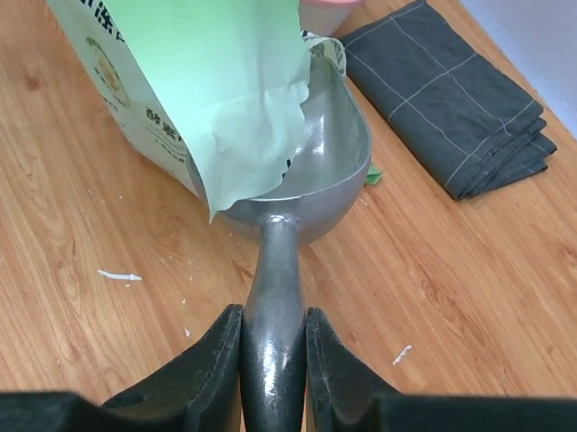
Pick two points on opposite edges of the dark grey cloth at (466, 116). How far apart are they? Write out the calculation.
Physical size ≈ 25.5 cm
Endpoints: (385, 18), (518, 180)
Size in pixels = √((518 - 385)² + (180 - 18)²) = 210 px
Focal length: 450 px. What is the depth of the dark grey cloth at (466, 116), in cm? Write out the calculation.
Depth = focal length · physical size / size in pixels = 450 · 25.5 / 210 = 54.6 cm
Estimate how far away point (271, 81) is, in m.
0.16
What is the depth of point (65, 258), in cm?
34.9
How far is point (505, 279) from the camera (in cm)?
46.1
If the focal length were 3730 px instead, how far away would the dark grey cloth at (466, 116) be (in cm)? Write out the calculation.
Depth = focal length · physical size / size in pixels = 3730 · 25.5 / 210 = 452.9 cm
